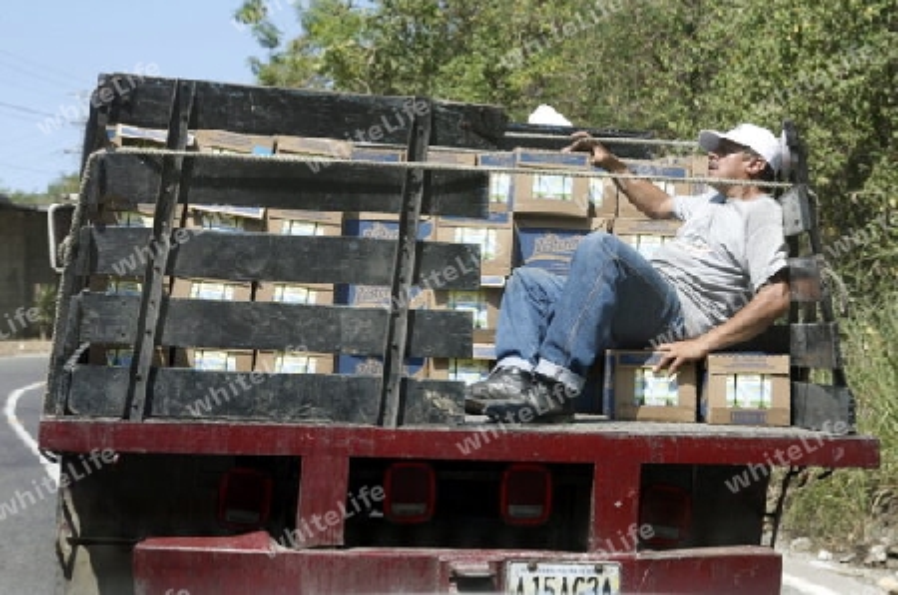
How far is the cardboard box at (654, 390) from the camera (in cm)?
493.0
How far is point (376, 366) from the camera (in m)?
5.312
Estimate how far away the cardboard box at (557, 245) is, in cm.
596.9
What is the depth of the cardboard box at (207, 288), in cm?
472.7
